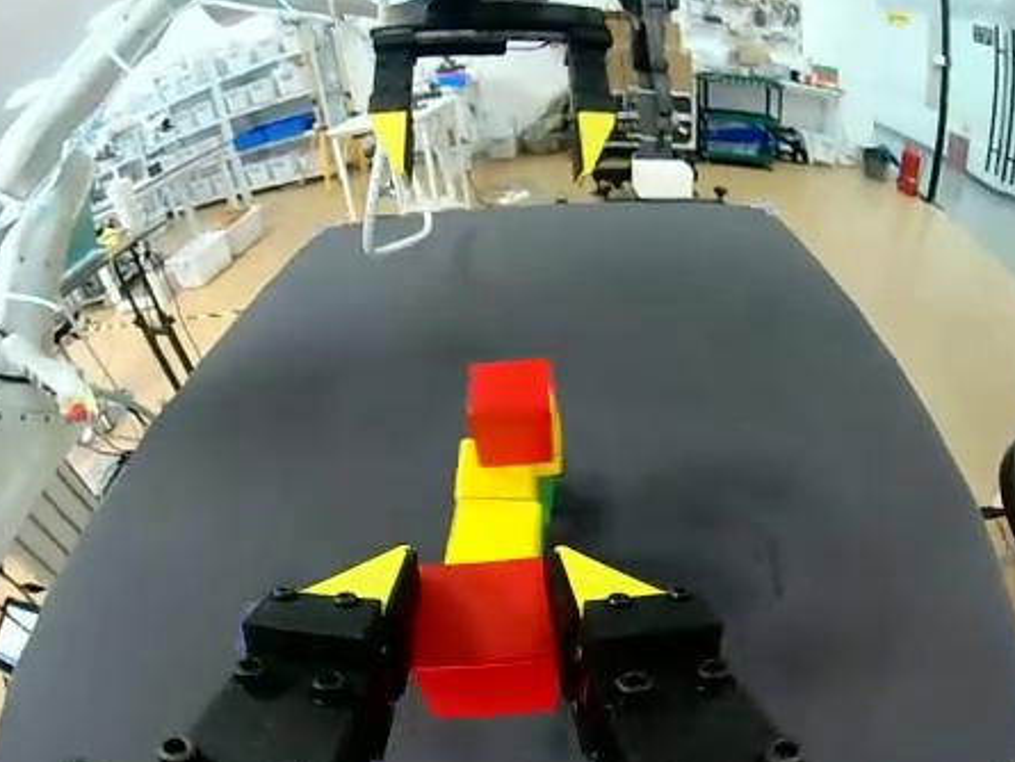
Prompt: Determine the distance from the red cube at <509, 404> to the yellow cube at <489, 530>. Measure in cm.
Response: Roughly 4.5 cm in a straight line.

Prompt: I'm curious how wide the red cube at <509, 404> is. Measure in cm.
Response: About 3.0 cm.

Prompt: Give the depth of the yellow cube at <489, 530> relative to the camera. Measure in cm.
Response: Around 16.3 cm.

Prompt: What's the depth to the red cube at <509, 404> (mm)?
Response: 170 mm or so.

